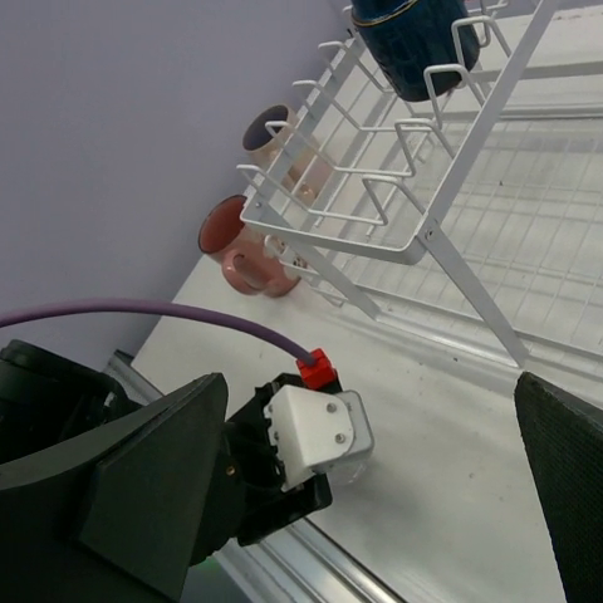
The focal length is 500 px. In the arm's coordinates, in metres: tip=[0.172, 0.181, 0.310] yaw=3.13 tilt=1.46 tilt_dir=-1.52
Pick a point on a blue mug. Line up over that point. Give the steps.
Blue mug: pixel (418, 43)
Where the gripper would land: (577, 519)
Error right in the image: about 0.012 m (measured in the arm's xy plane; from this camera angle, the point appears left of the landing spot)
Error up in the image: about 0.225 m
Image right, in the arm's axes = (cos(yaw), sin(yaw)) = (cos(3.13), sin(3.13)) = (-1.000, 0.012)
Image up, in the arm's axes = (-sin(yaw), cos(yaw)) = (-0.012, -1.000)
Move = error right * image right + error up * image up = 0.012 * (-1.000, 0.012) + 0.225 * (-0.012, -1.000) = (-0.015, -0.225) m
Goal = tip + move = (0.172, 0.181) + (-0.015, -0.225) = (0.157, -0.044) m
Length of the move = sqrt((-0.015)^2 + (-0.225)^2) = 0.225 m
Already lined up (within 0.02 m)? 0.225 >= 0.02, so no
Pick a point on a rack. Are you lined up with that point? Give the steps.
Rack: pixel (563, 251)
Where the gripper would land: (577, 519)
Error right in the image: about 0.038 m (measured in the arm's xy plane; from this camera angle, the point appears left of the landing spot)
Error up in the image: about 0.239 m
Image right, in the arm's axes = (cos(yaw), sin(yaw)) = (cos(3.13), sin(3.13)) = (-1.000, 0.012)
Image up, in the arm's axes = (-sin(yaw), cos(yaw)) = (-0.012, -1.000)
Move = error right * image right + error up * image up = 0.038 * (-1.000, 0.012) + 0.239 * (-0.012, -1.000) = (-0.041, -0.239) m
Goal = tip + move = (0.172, 0.181) + (-0.041, -0.239) = (0.131, -0.058) m
Length of the move = sqrt((-0.041)^2 + (-0.239)^2) = 0.242 m
Lined up (within 0.02 m)? 0.242 >= 0.02, so no
